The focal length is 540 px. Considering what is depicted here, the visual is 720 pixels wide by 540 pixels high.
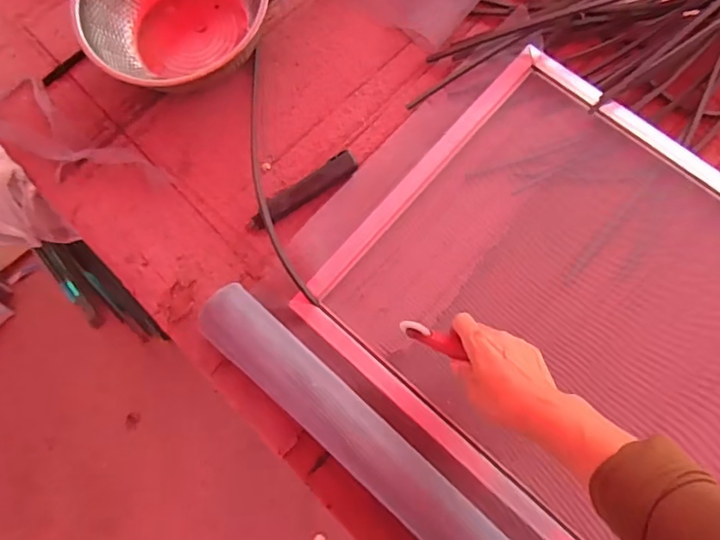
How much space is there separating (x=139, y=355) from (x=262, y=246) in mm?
852

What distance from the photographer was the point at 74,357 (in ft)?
4.62

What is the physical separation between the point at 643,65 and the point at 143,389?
126.6cm

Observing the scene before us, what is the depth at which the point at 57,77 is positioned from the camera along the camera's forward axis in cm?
78.6

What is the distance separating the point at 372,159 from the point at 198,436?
91.3 cm

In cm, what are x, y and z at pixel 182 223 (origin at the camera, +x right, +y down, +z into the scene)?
(-23.1, -6.2, 70.4)

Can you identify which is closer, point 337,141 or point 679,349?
point 679,349

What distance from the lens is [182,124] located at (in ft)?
2.44

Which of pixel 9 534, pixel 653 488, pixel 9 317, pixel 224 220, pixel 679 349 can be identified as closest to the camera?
pixel 653 488

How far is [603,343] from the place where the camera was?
24.37 inches

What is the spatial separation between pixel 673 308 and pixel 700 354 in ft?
0.19

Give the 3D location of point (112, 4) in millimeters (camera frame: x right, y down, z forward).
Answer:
(-348, -374, 746)

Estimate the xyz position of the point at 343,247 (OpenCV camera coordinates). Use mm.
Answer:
(-20, -29, 661)

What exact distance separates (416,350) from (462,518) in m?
0.18

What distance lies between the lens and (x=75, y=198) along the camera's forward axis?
2.392 ft

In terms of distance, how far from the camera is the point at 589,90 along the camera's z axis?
65.6 centimetres

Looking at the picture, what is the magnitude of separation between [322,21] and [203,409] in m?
0.94

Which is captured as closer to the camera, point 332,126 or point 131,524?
point 332,126

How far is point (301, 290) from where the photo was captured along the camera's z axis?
64.7 cm

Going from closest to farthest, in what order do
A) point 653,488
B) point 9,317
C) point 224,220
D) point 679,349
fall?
1. point 653,488
2. point 679,349
3. point 224,220
4. point 9,317

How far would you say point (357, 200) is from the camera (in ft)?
2.19

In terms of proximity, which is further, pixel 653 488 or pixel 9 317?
pixel 9 317

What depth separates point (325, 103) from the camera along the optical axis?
28.35 inches
